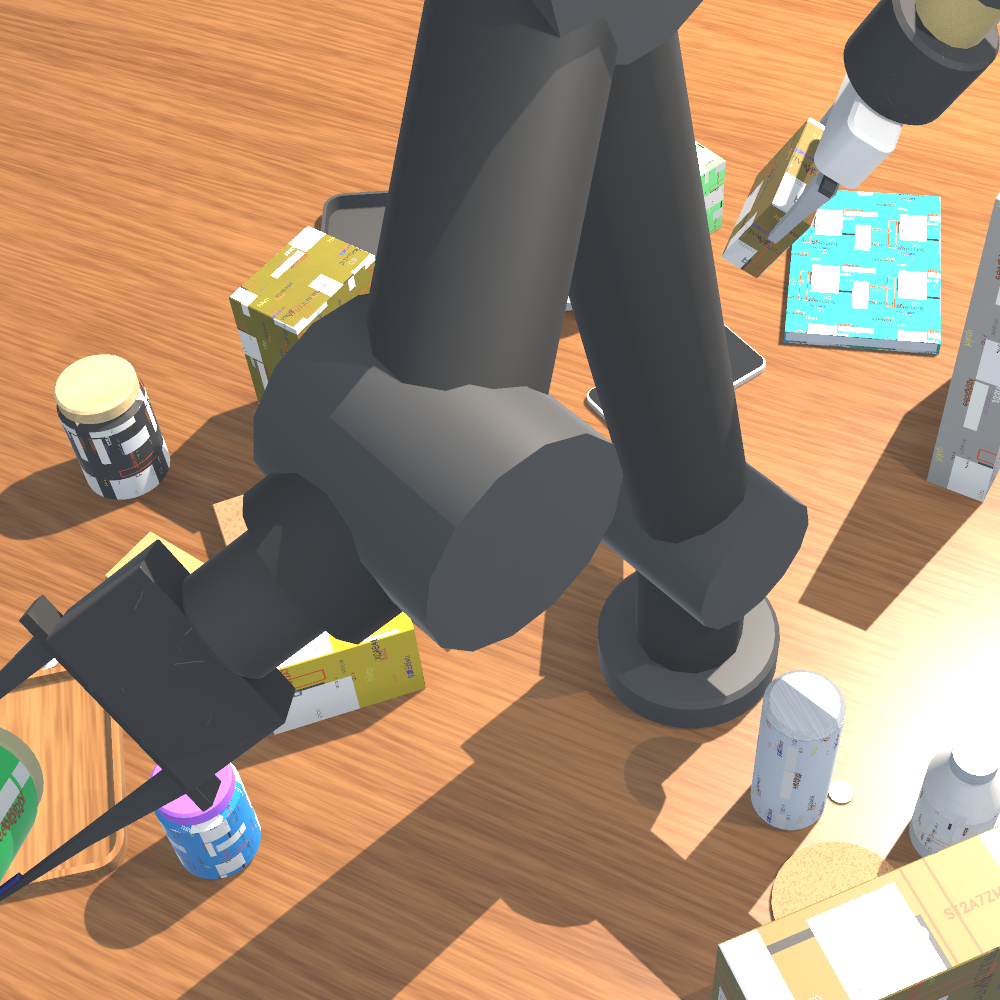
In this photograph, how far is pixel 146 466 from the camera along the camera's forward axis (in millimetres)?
1266

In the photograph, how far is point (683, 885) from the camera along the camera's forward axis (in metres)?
1.037

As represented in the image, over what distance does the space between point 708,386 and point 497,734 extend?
0.388 meters

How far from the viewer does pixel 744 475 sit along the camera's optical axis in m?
0.960

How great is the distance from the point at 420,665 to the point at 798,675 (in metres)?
0.293

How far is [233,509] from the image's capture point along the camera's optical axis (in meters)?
1.243

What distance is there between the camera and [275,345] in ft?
3.915

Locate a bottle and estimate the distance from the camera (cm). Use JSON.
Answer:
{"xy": [957, 795], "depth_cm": 96.9}

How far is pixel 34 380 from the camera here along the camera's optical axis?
1388mm

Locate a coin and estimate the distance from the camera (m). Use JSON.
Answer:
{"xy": [841, 792], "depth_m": 1.071}

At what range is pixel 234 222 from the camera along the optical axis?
150.9 cm

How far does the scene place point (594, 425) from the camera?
1307mm

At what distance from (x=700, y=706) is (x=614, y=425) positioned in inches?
11.59

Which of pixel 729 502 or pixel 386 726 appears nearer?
pixel 729 502

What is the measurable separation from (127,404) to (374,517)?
0.701 metres

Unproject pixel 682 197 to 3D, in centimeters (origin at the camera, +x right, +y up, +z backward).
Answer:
(8.7, 14.4, -71.3)

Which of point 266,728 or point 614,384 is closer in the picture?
point 266,728

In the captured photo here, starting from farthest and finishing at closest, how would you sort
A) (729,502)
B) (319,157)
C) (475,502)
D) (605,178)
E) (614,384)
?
1. (319,157)
2. (729,502)
3. (614,384)
4. (605,178)
5. (475,502)

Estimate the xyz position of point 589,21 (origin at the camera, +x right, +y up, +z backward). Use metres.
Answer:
(0.034, 0.181, -0.567)
